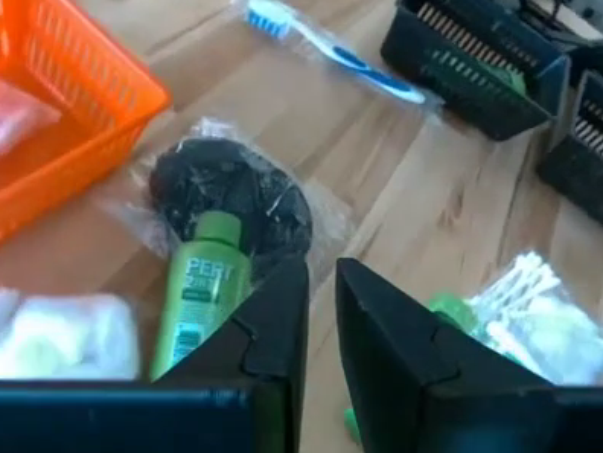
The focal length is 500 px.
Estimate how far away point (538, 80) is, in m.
0.447
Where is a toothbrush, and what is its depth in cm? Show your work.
Pixel: (273, 17)
Endpoints: (246, 3), (423, 101)
Size in pixels = √((423 - 246)² + (101 - 3)²) = 202 px
Physical size ≈ 16.1 cm
Depth = focal length × physical size / size in pixels = 500 × 16.1 / 202 = 39.9 cm
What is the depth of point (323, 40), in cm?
38.8
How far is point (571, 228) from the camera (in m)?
0.398
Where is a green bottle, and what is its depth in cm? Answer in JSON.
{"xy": [207, 284], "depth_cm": 22.5}
